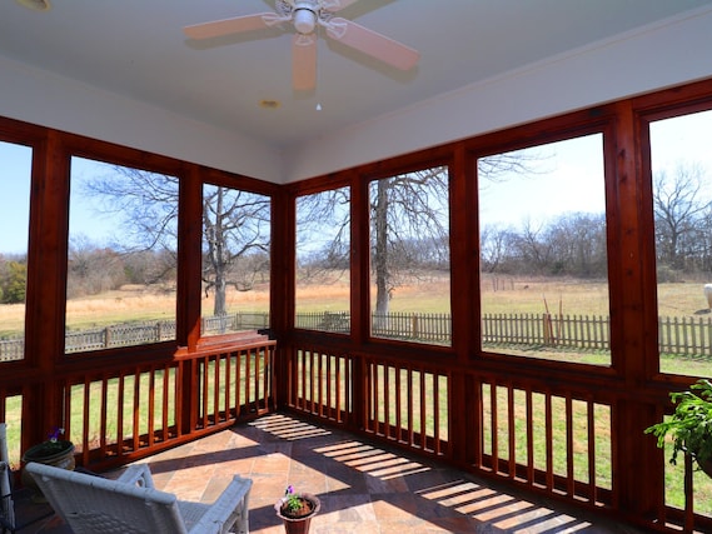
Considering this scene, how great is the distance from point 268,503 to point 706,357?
8.90 feet

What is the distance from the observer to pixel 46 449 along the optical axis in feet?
8.19

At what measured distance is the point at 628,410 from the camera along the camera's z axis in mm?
2428

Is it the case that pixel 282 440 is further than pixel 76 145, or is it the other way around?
pixel 282 440

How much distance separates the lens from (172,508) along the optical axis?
1.30 m

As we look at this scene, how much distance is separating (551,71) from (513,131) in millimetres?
422

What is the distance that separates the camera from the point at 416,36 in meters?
2.40

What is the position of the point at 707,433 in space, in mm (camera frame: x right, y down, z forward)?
(1437, 681, 1682)

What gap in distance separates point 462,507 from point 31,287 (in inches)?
128

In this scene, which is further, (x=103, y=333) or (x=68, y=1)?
(x=103, y=333)

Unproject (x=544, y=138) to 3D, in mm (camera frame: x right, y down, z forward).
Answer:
(1310, -895, 2824)

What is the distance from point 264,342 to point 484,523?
8.57ft

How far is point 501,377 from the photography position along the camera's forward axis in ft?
9.46

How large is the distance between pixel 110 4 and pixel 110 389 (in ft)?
8.88

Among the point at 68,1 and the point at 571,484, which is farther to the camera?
the point at 571,484

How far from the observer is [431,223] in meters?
3.40

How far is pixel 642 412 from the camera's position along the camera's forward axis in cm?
239

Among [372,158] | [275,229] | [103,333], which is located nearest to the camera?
[103,333]

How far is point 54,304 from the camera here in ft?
9.17

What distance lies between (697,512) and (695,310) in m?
1.12

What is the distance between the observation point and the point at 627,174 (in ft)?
8.08

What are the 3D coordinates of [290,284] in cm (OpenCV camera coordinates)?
(-72, 19, 440)

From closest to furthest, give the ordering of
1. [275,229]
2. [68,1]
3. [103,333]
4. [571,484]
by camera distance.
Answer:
[68,1] < [571,484] < [103,333] < [275,229]
